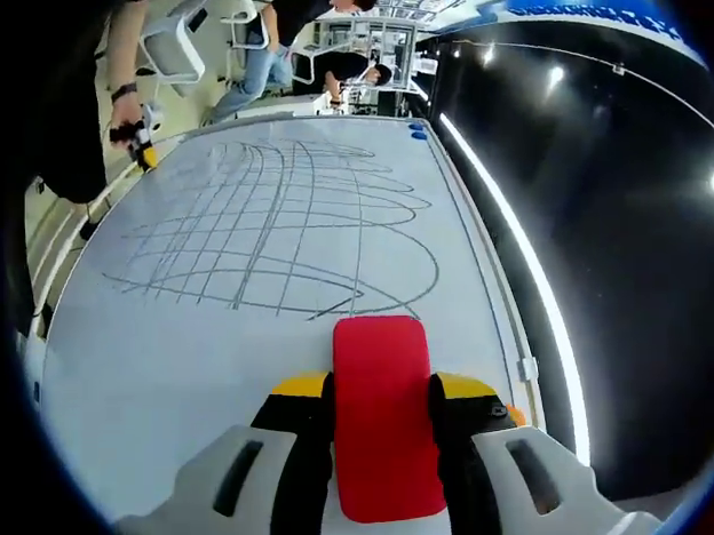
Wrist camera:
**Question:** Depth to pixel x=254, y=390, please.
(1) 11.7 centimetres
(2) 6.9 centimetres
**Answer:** (1)

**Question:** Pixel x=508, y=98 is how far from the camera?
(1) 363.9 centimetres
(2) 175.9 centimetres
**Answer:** (2)

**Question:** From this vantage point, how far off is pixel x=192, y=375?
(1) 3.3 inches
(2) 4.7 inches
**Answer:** (2)

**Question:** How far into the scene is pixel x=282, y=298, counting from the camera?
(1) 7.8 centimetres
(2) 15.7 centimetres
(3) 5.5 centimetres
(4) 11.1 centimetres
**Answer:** (2)

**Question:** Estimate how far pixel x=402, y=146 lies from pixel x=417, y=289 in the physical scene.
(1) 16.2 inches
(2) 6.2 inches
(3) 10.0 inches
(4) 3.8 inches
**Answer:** (3)

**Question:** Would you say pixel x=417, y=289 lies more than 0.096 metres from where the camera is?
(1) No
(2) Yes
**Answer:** (2)

